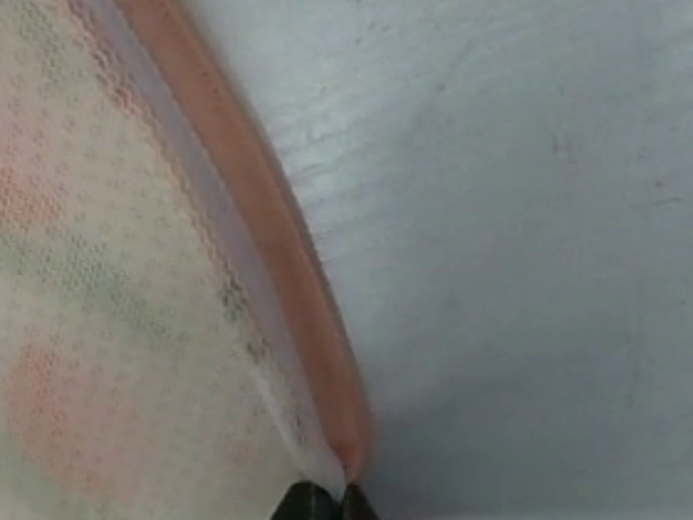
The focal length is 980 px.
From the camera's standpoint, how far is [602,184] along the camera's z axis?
11.5 centimetres

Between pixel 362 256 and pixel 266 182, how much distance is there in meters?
0.01

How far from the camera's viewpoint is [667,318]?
0.397 feet

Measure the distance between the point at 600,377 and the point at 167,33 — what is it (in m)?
0.07

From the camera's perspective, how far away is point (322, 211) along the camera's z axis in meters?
0.12

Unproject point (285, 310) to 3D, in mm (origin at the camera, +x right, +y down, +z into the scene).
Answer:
(-8, 7, 129)

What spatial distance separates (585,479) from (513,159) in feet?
0.16

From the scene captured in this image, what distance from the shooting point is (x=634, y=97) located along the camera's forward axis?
4.33 inches

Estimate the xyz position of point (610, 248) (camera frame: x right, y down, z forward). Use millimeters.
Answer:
(32, -1, 118)

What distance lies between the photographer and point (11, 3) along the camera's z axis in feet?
0.37

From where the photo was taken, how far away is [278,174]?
0.12m

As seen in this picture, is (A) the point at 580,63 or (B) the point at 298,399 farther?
(B) the point at 298,399

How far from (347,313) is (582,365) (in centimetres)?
3.1

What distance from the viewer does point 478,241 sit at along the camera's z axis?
0.12 m

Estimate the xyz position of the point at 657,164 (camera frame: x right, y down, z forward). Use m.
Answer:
(0.035, -0.011, 0.113)

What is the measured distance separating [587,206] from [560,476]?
0.04 metres

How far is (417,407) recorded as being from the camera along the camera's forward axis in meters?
0.13

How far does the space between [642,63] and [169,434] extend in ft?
0.27

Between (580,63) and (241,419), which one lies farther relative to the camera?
(241,419)

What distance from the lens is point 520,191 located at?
0.385 ft
